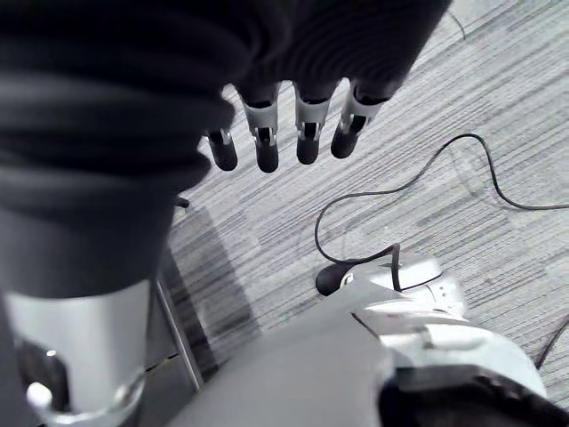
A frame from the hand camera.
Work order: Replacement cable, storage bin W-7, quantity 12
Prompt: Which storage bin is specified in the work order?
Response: Storage bin W-7.

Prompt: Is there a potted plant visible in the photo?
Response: No, there is no potted plant visible in the photo.

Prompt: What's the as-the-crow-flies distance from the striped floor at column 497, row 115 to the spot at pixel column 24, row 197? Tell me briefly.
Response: approx 0.738 m

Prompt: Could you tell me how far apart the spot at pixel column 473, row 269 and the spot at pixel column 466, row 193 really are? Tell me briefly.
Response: roughly 0.157 m

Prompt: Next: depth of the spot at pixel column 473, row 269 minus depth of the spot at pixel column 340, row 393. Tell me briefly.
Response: About 0.461 m.

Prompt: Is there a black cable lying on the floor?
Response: Yes, there is.

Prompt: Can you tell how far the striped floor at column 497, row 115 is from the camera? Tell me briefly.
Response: Around 0.549 m.

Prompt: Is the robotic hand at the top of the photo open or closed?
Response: Open, with fingers extended.

